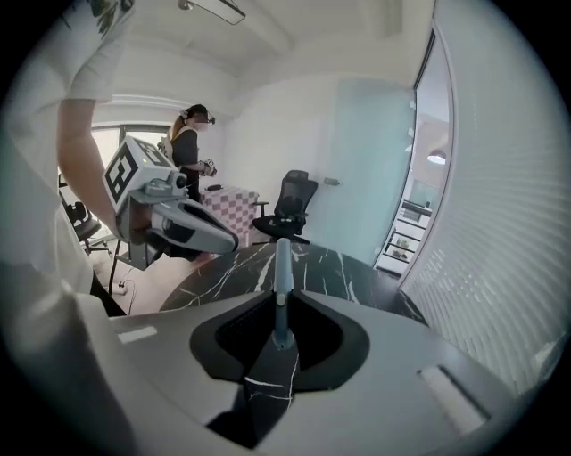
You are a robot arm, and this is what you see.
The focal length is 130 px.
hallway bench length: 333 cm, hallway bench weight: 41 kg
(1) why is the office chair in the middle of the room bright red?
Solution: it's not red, that chair is black.
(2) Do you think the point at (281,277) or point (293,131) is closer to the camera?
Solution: It looks like the point at (281,277) is nearer.
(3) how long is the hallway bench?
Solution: 333 cm
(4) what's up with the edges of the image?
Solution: dark corners and fisheye distortion
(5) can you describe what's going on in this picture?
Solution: it's a fisheye view of a bright room with pale walls, with a gripper in the foreground over a dark marbled surface. someone in a white top is close by on the left next to another handheld device, and a person in dark clothing stands further back. there's also an office chair and a glass door in the background.
